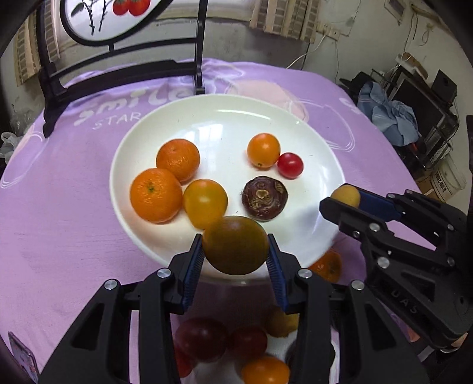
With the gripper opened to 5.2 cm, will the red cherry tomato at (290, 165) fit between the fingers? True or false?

true

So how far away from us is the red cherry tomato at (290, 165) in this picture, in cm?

19.2 cm

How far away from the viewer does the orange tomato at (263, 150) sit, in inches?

7.4 in

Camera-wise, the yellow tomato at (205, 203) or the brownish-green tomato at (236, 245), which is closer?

the brownish-green tomato

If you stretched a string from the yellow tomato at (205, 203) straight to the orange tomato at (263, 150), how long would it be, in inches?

3.5 in

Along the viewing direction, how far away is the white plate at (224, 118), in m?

0.245 m

